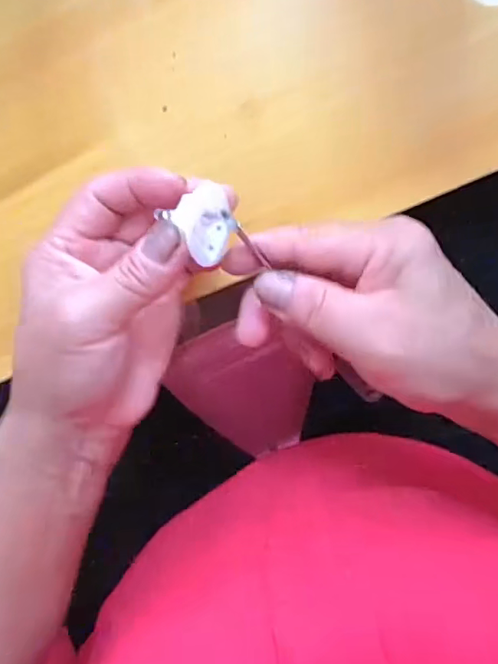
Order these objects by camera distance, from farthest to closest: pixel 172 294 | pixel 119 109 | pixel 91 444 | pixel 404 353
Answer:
pixel 119 109 → pixel 172 294 → pixel 91 444 → pixel 404 353

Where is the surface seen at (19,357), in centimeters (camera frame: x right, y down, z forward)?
(-9.4, 1.0, 21.2)

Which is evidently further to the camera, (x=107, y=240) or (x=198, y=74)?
(x=198, y=74)

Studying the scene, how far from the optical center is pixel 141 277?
8.02 inches

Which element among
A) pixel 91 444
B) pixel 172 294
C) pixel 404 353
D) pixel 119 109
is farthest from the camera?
pixel 119 109

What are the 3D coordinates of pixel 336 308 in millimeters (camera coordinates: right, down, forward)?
(33, -10, 209)

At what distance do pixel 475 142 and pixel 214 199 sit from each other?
0.489 ft

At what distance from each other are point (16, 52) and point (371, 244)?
0.23 meters

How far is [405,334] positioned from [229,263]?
82mm

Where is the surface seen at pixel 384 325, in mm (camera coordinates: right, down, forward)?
(50, -3, 202)

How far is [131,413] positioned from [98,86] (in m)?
0.18

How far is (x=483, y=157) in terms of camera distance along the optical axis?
276mm

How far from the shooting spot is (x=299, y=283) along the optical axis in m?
0.22

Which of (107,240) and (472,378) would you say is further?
(107,240)

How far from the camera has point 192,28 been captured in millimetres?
273

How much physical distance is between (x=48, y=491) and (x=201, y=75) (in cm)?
22.3

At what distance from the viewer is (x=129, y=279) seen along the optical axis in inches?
7.99

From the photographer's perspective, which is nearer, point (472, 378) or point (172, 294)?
point (472, 378)

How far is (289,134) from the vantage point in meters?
0.28

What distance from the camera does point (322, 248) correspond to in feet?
0.73

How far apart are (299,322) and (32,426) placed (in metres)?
0.12

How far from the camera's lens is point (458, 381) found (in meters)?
0.20

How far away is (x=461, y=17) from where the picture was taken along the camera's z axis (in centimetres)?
26.8
